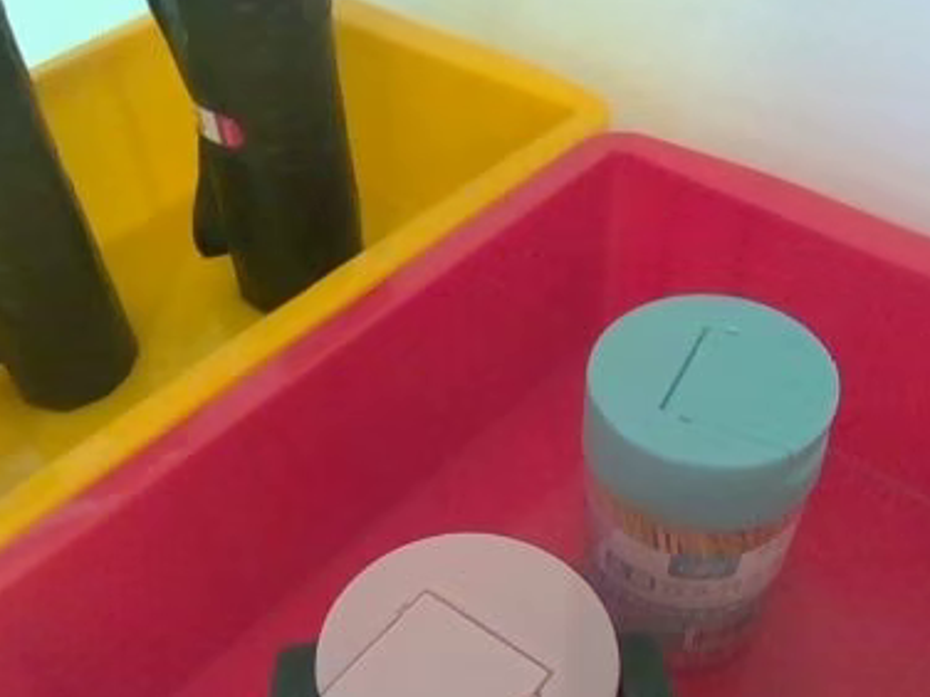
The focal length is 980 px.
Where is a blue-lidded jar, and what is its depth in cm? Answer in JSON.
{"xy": [708, 389], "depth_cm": 18.7}
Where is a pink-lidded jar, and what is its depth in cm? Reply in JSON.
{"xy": [466, 653], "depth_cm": 16.0}
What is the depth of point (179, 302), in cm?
34.4
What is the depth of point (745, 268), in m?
0.26
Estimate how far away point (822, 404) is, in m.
0.18
